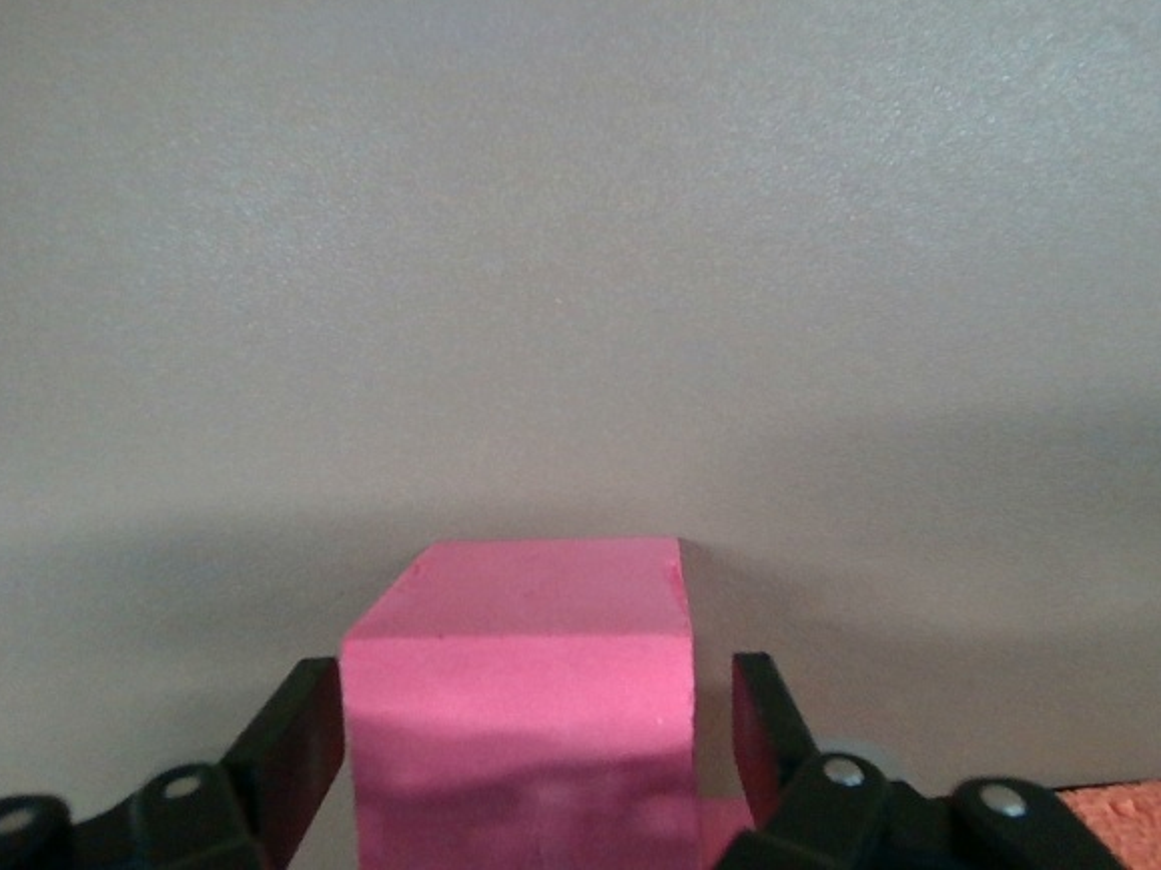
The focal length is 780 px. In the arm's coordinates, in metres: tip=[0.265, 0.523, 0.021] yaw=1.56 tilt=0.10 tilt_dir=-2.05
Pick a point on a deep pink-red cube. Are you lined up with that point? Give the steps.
Deep pink-red cube: at (522, 682)
Going straight down, the gripper lands at: (538, 674)
Offset right in the image ~ 0.003 m
Offset up in the image ~ 0.013 m
Image right, in the arm's axes = (cos(yaw), sin(yaw)) = (cos(1.56), sin(1.56)) = (0.011, 1.000)
Image up, in the arm's axes = (-sin(yaw), cos(yaw)) = (-1.000, 0.011)
Move = offset right * image right + offset up * image up = 0.003 * (0.011, 1.000) + 0.013 * (-1.000, 0.011) = (-0.013, 0.003) m
Target = tip + move = (0.265, 0.523) + (-0.013, 0.003) = (0.252, 0.526) m
Length of the move = sqrt((-0.013)**2 + 0.003**2) = 0.013 m
Lined up (within 0.02 m)? 0.013 < 0.02, so yes
